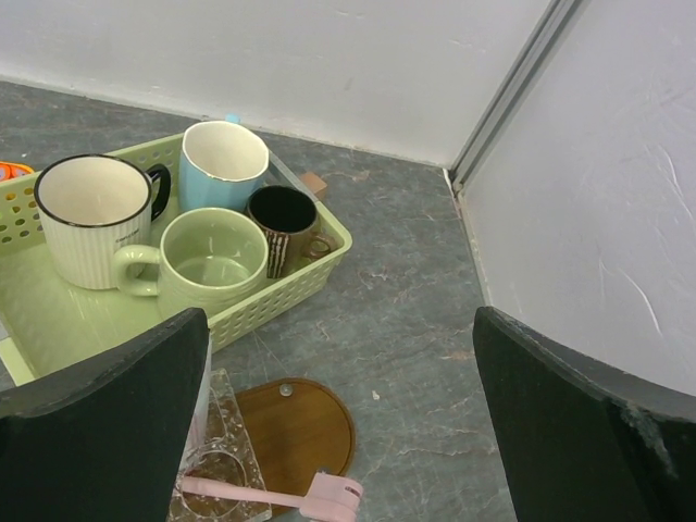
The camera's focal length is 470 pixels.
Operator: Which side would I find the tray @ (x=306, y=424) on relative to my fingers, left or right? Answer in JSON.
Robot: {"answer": "left"}
